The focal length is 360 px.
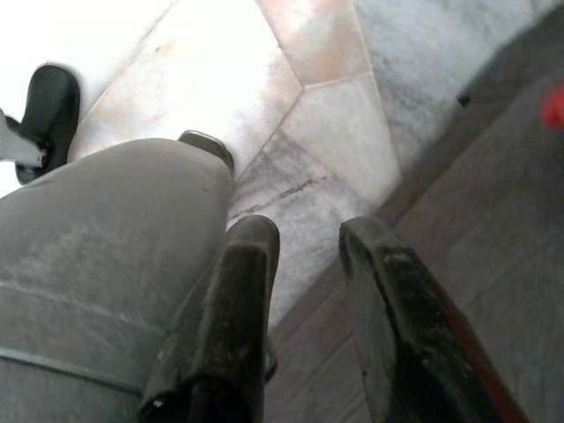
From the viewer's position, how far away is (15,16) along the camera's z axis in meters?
0.518

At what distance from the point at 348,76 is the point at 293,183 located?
19.8 centimetres

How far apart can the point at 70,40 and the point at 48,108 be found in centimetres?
10.8

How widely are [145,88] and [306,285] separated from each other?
0.428 m

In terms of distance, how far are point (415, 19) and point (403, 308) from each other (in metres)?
0.632

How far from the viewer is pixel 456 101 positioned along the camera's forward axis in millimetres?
608

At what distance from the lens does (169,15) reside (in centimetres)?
53.9

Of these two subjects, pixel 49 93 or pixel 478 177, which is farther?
pixel 49 93

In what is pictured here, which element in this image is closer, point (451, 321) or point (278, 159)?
point (451, 321)

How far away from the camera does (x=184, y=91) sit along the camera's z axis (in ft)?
1.852

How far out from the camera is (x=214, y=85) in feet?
1.862

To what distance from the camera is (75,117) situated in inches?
21.68

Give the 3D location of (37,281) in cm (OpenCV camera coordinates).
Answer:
(-6.0, 1.8, 8.5)

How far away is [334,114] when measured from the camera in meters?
0.598

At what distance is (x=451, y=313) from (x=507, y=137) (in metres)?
0.328

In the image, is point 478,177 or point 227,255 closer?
point 227,255

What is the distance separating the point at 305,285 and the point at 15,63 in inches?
22.88

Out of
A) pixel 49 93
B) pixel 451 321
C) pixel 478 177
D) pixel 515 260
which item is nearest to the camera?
pixel 451 321

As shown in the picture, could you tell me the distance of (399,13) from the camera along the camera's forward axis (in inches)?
22.42

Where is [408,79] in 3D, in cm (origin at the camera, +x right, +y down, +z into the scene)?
(20.7, -21.2, 59.5)

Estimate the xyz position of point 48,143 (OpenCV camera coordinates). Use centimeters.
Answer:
(-35.7, -9.6, 53.4)

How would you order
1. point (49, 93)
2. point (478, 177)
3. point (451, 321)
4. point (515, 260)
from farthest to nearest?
point (49, 93) > point (478, 177) > point (515, 260) > point (451, 321)

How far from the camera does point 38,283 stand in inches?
3.35
